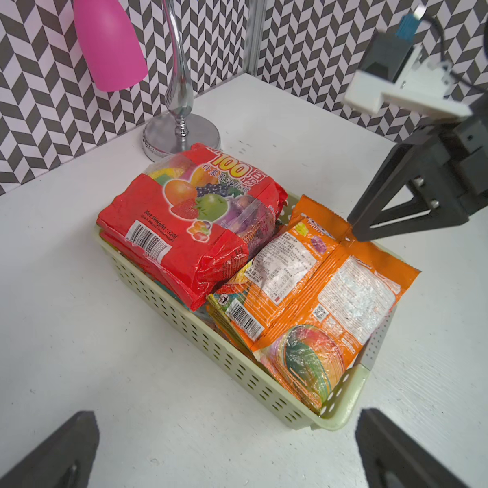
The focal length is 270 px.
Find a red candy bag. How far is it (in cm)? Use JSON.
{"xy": [192, 217], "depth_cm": 27.9}
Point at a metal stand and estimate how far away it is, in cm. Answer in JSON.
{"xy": [175, 129], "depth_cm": 51.5}
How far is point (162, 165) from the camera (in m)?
0.31
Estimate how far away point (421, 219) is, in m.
0.22
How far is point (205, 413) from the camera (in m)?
0.28
